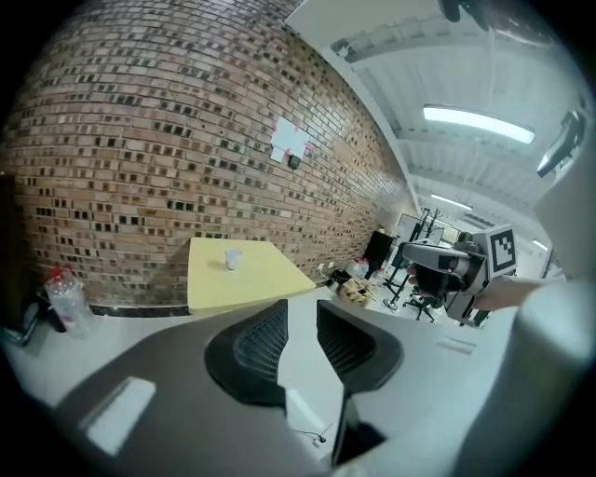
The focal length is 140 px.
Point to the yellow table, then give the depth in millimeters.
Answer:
[251, 279], 625 millimeters

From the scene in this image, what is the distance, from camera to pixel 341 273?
211.6 centimetres

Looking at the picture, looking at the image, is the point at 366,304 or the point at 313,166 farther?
the point at 366,304

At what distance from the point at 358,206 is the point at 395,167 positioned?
1.37 m

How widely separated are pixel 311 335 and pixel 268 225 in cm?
110.6

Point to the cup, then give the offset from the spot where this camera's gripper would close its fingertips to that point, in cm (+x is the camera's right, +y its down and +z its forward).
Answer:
(233, 259), offset (-31.7, 6.4, 50.5)

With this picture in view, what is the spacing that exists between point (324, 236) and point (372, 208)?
117.2cm

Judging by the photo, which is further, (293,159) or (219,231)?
(293,159)

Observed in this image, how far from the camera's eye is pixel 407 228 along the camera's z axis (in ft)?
9.90

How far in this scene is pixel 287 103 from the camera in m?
0.79

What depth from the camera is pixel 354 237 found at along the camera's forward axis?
2.14 metres

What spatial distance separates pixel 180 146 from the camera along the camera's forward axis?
0.56 meters

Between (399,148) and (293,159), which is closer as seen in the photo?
(293,159)

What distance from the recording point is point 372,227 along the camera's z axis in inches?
98.17

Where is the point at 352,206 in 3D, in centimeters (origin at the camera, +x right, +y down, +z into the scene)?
(69.9, -37.1, 177.0)

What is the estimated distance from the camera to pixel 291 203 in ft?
3.87

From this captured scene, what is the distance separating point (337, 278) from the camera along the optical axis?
203.4 centimetres

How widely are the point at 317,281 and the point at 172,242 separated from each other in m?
1.76

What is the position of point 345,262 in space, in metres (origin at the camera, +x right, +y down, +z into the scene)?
(0.793, 0.476, 2.306)
